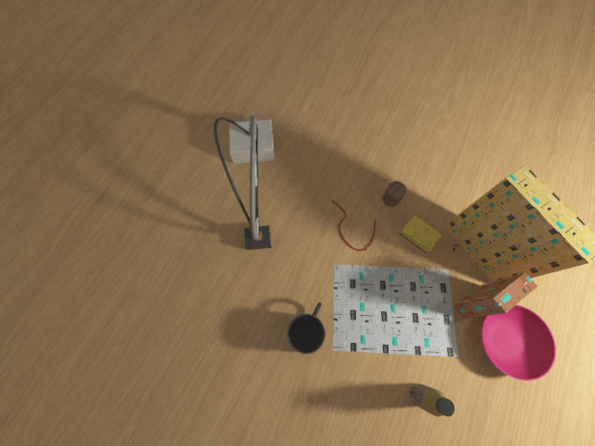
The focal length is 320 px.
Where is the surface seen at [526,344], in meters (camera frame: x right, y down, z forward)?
(0.549, 0.291, 0.770)

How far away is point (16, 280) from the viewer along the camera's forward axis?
0.82 meters

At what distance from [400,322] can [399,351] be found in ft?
0.22

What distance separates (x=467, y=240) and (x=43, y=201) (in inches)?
45.29

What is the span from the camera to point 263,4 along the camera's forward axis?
3.822 ft

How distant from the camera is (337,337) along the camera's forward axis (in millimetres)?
778

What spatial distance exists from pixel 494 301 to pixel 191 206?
0.76 meters

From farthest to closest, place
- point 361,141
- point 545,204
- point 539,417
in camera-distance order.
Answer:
1. point 361,141
2. point 539,417
3. point 545,204

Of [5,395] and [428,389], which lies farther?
[5,395]

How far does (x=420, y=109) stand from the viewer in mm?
1009

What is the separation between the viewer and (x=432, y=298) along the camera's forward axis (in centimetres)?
81.0

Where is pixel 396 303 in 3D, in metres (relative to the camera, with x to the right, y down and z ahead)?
(0.248, 0.202, 0.806)

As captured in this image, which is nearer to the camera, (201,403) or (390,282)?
(201,403)

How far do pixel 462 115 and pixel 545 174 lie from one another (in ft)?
0.95

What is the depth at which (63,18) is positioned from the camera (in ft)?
3.73

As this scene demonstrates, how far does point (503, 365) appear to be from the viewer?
745mm

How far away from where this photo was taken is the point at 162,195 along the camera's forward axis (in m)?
0.91
